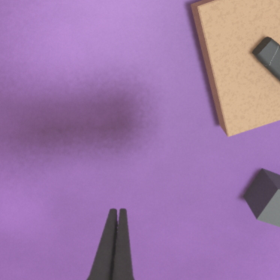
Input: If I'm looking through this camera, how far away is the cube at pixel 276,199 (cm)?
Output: Approximately 23.8 cm.
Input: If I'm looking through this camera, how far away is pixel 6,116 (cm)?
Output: Maybe 22.8 cm.
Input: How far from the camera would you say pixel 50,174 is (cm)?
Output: Pixel 50,174 sits about 25.1 cm away.
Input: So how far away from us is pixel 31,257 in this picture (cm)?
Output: Around 28.6 cm.
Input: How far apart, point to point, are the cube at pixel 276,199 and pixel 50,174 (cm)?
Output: Looks like 17.1 cm.
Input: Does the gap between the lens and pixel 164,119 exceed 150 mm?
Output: Yes.
